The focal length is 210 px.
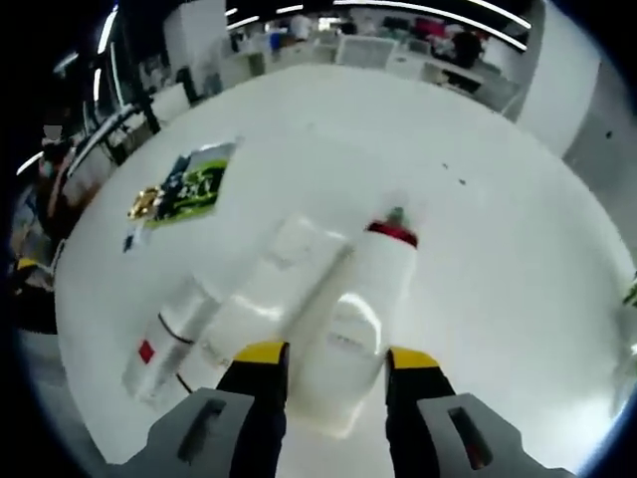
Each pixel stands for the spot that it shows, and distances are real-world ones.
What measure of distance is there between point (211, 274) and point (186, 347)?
0.219 ft

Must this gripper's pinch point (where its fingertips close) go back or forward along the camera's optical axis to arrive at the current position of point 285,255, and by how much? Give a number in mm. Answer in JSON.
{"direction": "forward", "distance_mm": 37}

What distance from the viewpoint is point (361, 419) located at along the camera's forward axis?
0.10 metres

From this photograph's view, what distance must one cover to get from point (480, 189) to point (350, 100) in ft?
0.99

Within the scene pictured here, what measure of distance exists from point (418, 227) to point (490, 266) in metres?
0.08

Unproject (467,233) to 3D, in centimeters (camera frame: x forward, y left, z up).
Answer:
(17.5, -13.3, 1.3)

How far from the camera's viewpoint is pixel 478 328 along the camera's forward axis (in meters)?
0.13

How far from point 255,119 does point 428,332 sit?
0.40 meters

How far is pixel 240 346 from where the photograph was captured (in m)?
0.11

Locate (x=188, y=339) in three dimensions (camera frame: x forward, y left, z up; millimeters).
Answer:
(109, 97, -63)

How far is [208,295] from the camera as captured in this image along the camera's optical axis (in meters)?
0.13

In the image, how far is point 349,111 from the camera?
1.027 ft

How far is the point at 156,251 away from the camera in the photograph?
0.17 m

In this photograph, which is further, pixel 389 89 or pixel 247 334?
pixel 389 89

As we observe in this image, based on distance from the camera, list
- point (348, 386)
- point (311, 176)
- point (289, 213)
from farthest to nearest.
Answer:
point (311, 176)
point (289, 213)
point (348, 386)

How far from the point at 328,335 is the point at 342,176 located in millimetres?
168

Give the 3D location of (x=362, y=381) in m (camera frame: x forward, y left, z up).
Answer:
(0.083, -0.015, -0.063)

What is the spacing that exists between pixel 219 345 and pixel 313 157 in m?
0.21

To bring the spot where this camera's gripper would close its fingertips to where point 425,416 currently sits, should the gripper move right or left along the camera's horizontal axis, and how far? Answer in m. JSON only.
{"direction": "right", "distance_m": 0.019}

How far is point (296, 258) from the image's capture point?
16.3 cm

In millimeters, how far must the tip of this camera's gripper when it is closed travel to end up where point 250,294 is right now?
73

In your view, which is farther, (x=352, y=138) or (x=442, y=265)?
(x=352, y=138)

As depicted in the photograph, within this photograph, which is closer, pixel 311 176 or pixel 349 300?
pixel 349 300

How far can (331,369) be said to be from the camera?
0.09m

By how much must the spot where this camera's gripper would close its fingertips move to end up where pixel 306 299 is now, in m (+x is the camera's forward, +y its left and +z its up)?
(0.015, 0.029, 0.019)

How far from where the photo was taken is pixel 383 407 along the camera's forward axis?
0.343ft

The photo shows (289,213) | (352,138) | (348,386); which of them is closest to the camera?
(348,386)
